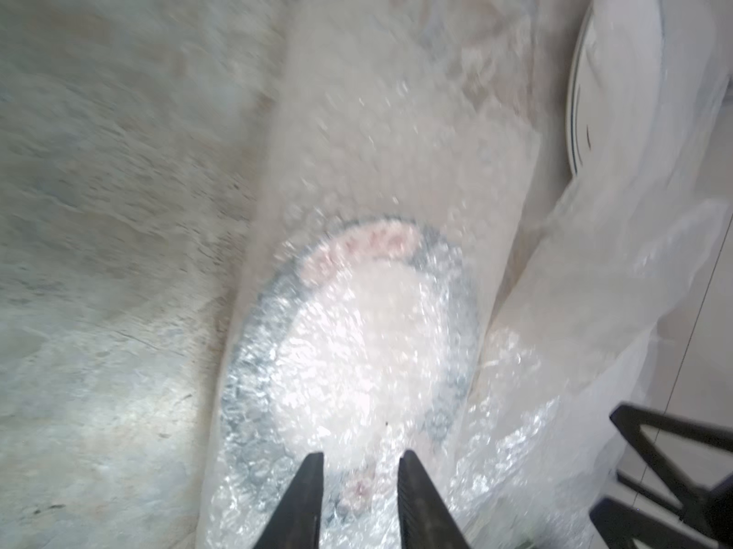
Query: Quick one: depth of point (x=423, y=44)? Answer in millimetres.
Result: 166 millimetres
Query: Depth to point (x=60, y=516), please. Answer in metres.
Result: 0.120 metres
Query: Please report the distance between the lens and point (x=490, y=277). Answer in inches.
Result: 9.4 inches
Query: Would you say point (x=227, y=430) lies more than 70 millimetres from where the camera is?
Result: yes
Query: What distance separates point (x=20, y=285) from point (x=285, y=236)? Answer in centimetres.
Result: 9.0 centimetres
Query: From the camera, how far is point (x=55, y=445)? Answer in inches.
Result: 4.5 inches
